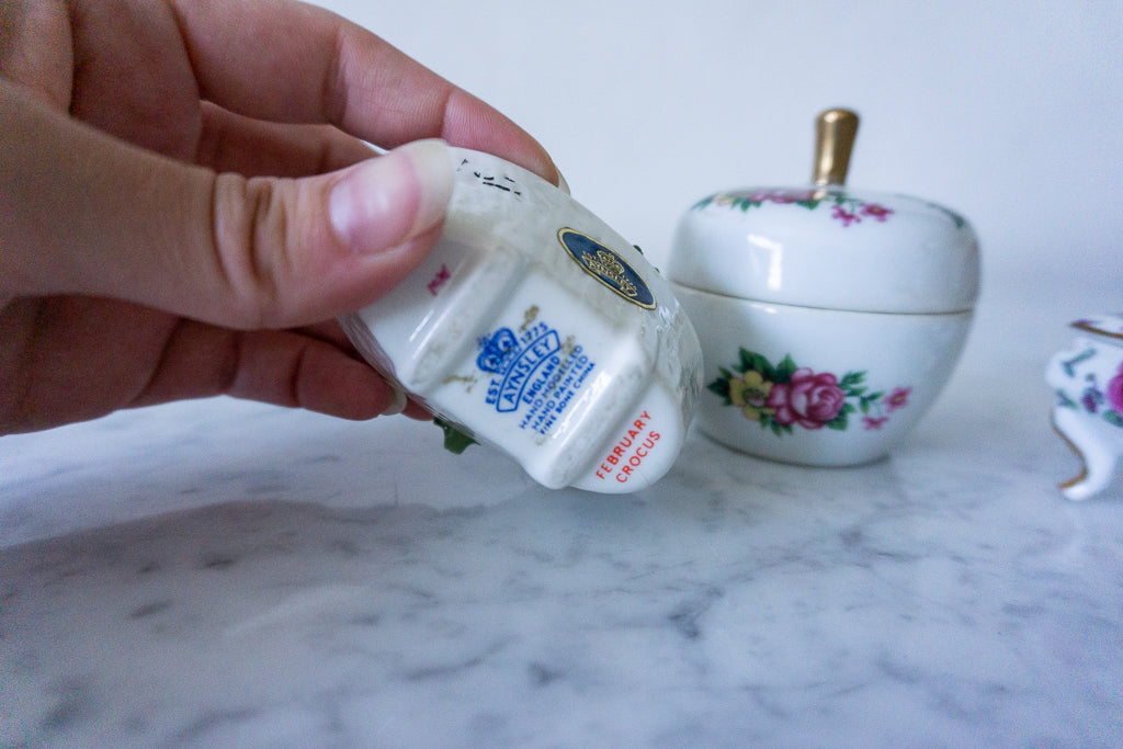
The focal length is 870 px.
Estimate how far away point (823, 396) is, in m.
0.22
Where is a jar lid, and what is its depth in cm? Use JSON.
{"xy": [829, 241], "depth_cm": 20.7}
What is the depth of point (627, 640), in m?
0.16
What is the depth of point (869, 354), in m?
0.21
